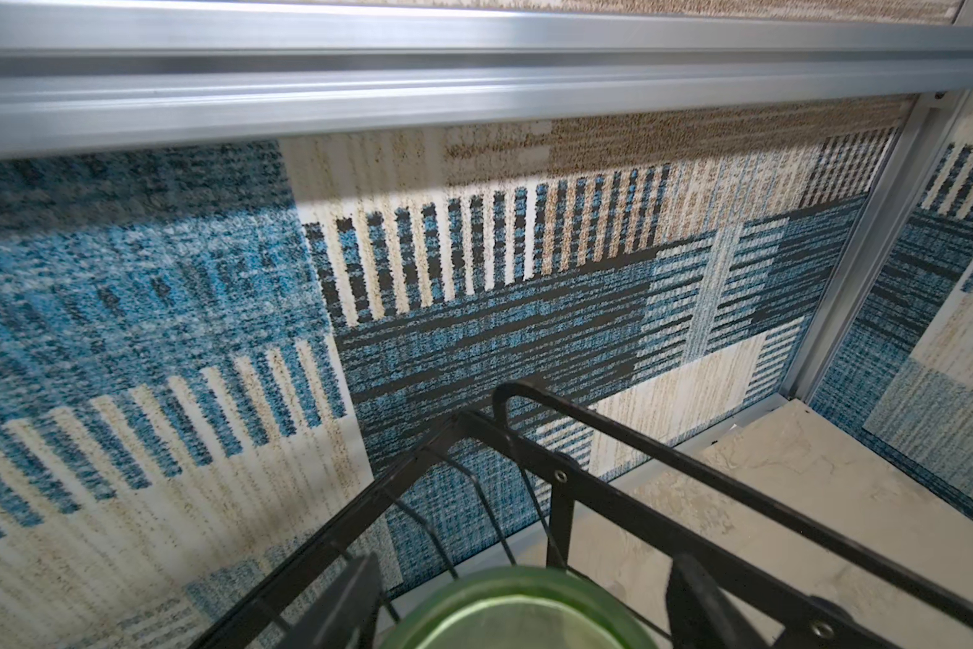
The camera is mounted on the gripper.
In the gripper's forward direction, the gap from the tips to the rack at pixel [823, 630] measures 0.7in.
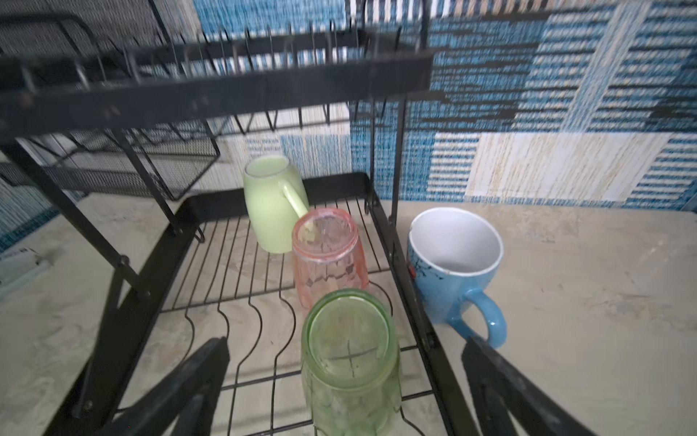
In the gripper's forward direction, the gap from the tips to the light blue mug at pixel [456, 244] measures 6.5in.
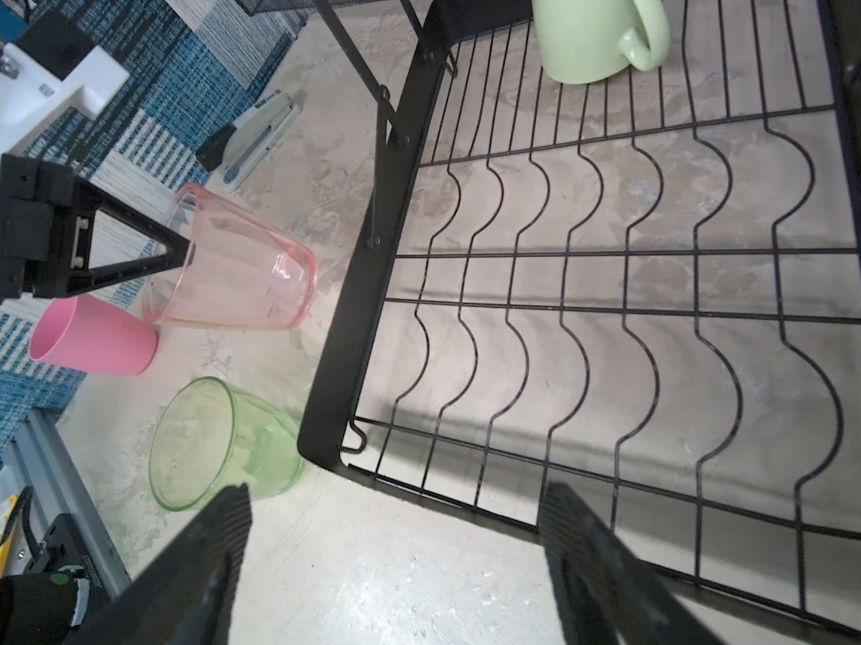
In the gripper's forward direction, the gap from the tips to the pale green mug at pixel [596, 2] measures 10.7in.
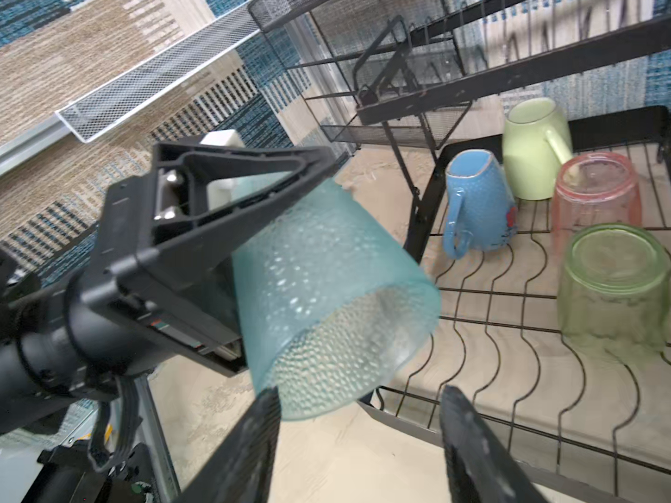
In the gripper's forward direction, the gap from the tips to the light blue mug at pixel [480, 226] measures 11.4in.
